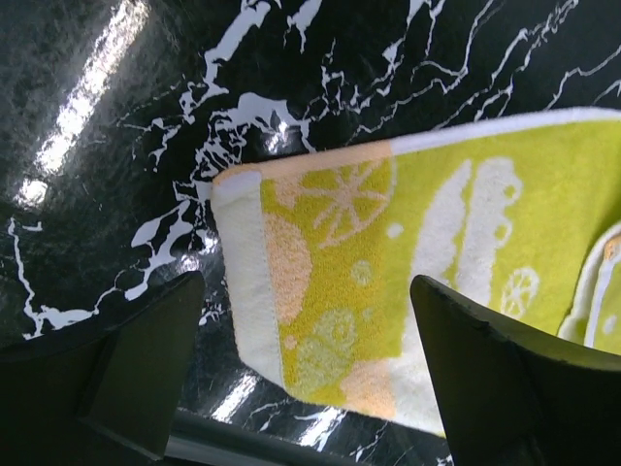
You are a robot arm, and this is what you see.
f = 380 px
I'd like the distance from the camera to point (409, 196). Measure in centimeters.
Approx. 17.4 centimetres.
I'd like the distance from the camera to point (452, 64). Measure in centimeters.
Approx. 15.5 centimetres.
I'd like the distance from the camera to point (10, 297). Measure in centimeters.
Approx. 15.2 centimetres.
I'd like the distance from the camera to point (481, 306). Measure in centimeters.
Approx. 11.0 centimetres.
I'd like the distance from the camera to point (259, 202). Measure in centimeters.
Approx. 15.8 centimetres.
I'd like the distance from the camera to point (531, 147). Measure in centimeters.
Approx. 17.9 centimetres.
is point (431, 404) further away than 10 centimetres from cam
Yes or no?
Yes.
